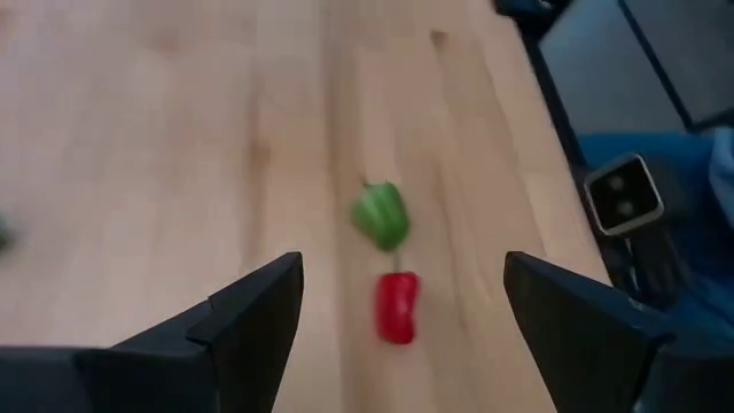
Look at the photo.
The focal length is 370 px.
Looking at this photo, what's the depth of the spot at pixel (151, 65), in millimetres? 230
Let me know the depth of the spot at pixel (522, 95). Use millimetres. 306
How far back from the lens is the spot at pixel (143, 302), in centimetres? 17.3
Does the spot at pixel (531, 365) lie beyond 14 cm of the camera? yes
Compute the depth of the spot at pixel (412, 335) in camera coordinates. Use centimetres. 18.1
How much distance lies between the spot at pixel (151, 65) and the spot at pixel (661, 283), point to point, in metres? 0.344
